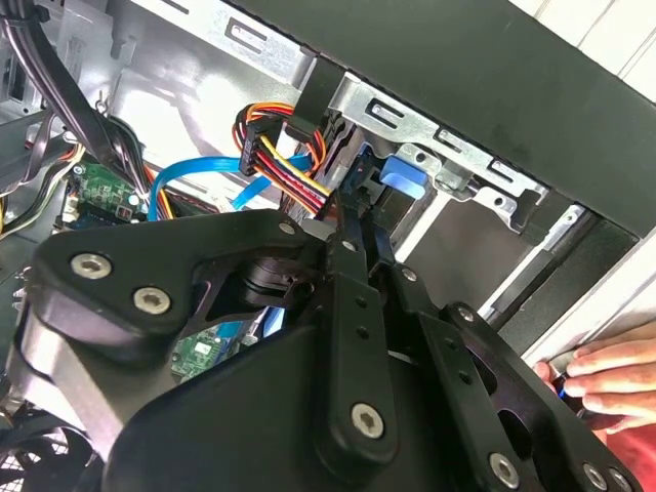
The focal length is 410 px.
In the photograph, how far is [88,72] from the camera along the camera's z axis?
0.722 feet

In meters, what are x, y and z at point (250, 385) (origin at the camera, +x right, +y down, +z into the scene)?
(-0.013, 0.025, 0.070)

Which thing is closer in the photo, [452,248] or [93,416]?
[93,416]

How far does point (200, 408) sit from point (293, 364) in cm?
2.1

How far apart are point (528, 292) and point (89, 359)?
0.150 meters

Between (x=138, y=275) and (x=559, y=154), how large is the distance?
12.7 cm

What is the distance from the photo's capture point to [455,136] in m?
0.131

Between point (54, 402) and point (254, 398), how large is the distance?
40 millimetres

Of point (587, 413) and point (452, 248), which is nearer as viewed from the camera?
point (452, 248)

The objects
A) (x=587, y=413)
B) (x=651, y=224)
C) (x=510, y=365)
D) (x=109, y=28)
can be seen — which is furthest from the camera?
(x=587, y=413)

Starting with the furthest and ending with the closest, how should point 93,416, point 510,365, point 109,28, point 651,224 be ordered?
1. point 109,28
2. point 651,224
3. point 510,365
4. point 93,416

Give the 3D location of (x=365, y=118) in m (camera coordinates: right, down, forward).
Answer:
(0.012, -0.040, 0.129)

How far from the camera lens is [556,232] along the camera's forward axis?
0.150 metres

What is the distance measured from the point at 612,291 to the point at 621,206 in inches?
11.67

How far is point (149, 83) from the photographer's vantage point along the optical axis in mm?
281

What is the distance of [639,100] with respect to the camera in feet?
0.401

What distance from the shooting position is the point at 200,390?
6.5 centimetres

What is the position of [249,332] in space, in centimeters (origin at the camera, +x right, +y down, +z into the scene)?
(-6.7, 7.8, 35.5)

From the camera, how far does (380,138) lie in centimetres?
15.2

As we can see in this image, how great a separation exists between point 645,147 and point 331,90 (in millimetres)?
102

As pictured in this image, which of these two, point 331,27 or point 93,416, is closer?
point 93,416

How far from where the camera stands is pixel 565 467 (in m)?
0.081

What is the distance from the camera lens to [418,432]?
0.077m
